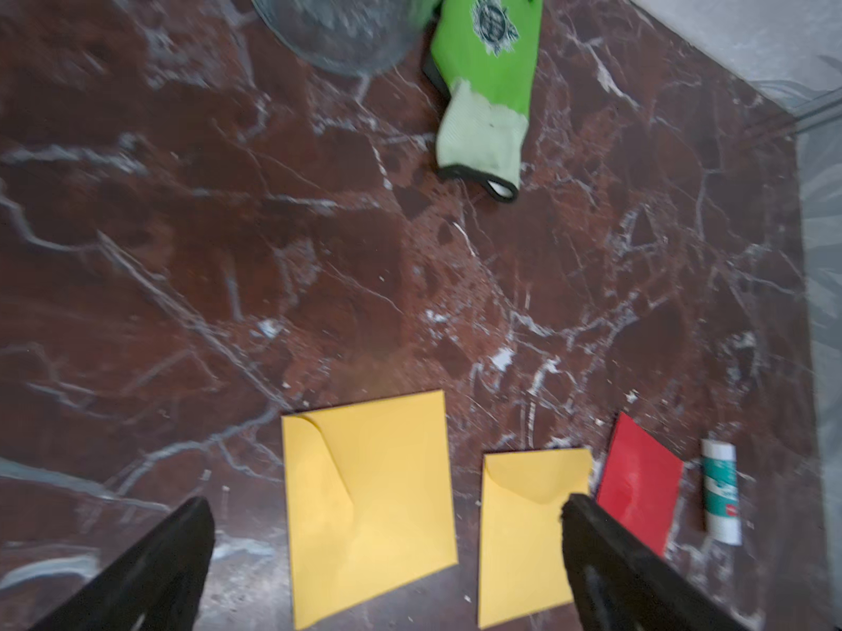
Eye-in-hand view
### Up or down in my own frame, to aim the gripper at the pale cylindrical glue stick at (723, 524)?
Down.

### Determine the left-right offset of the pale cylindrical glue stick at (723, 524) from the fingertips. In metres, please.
Right by 0.334 metres.

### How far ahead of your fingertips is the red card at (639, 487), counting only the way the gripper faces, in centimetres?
15.8 centimetres.

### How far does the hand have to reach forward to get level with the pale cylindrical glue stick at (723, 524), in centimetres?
16.1 centimetres.

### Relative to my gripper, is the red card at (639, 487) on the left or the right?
Right.

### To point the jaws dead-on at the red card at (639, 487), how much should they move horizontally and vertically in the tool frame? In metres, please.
Right by 0.231 metres, down by 0.189 metres.

